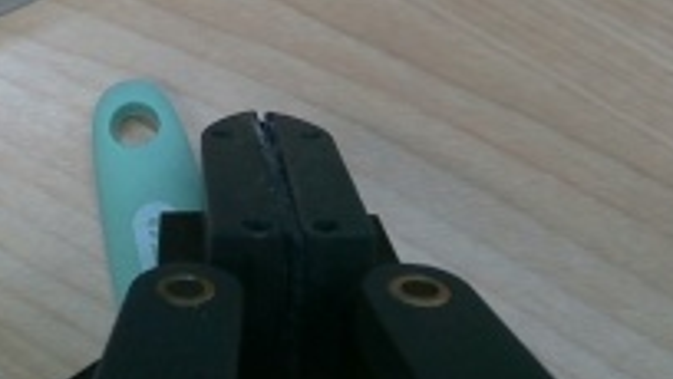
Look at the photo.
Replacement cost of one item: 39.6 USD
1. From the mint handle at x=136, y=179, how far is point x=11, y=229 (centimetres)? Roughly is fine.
Around 2 centimeters
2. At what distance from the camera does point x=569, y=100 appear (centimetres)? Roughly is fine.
Around 13 centimeters
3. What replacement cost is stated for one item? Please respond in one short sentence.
The stated replacement cost is 39.6 USD.
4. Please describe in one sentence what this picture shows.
The picture shows a black gripper with its jaws closed in front of a mint green handle lying on a light wood-grain surface.
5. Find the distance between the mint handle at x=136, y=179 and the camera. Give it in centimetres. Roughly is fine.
Around 11 centimeters
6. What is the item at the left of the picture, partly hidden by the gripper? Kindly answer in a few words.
A mint green handle with a hole
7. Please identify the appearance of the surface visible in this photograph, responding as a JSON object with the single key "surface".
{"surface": "light wood grain"}
